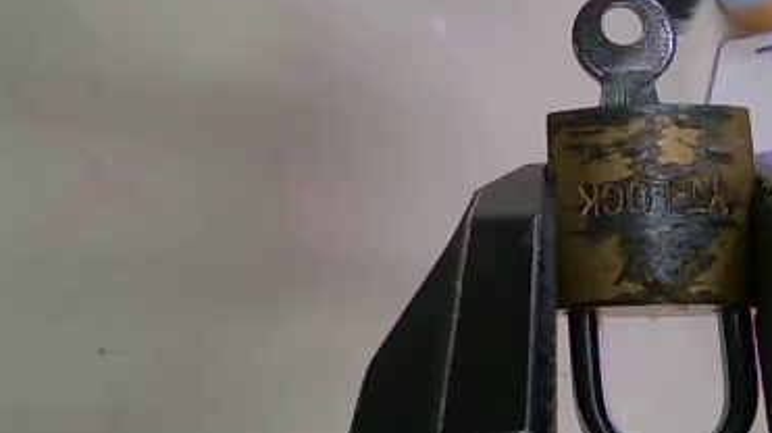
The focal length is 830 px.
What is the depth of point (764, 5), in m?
0.429
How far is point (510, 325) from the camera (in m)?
0.067
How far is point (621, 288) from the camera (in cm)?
8.9
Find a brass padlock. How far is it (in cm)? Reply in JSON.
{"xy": [648, 207], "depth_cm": 9.2}
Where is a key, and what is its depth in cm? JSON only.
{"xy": [623, 46], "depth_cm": 10.5}
